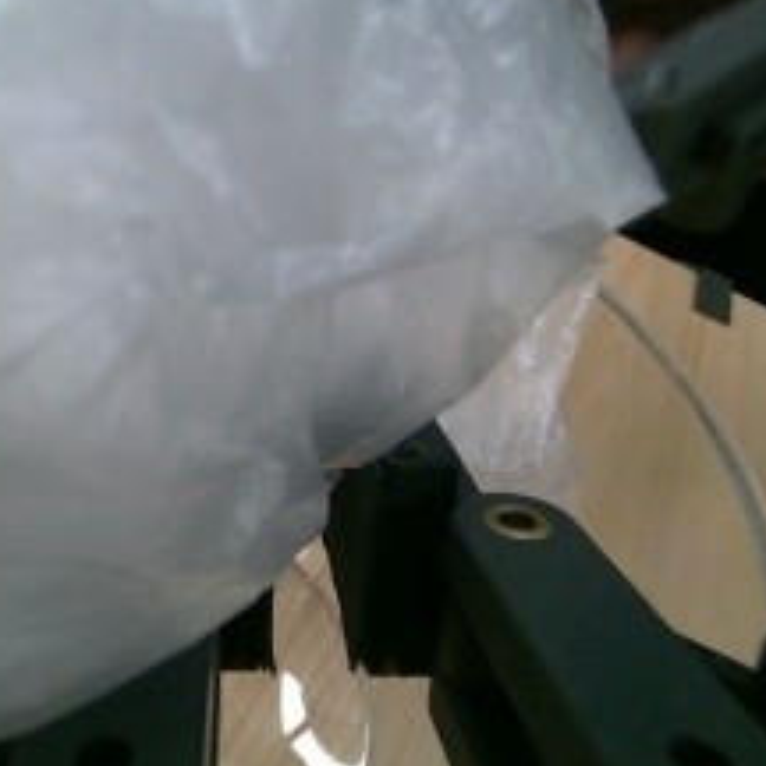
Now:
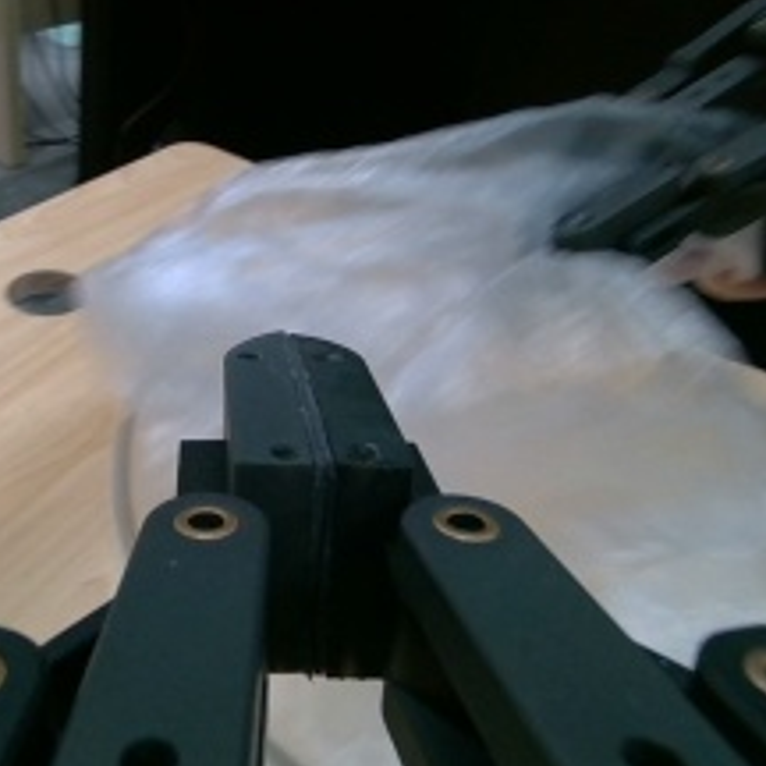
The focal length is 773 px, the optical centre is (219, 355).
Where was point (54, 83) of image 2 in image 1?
out of view
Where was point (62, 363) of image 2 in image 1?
out of view
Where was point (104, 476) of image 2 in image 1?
out of view
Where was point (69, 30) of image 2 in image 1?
out of view
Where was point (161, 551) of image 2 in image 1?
on the gripper
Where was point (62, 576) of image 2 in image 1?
out of view
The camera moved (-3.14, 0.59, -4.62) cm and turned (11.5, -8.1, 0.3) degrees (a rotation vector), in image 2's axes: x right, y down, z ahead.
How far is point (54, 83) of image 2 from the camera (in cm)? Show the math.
Same point in image 1: out of view, so can't triangulate
Depth ~ 201.0 cm
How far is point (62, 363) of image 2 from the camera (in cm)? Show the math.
Same point in image 1: out of view, so can't triangulate
Depth ~ 41.9 cm
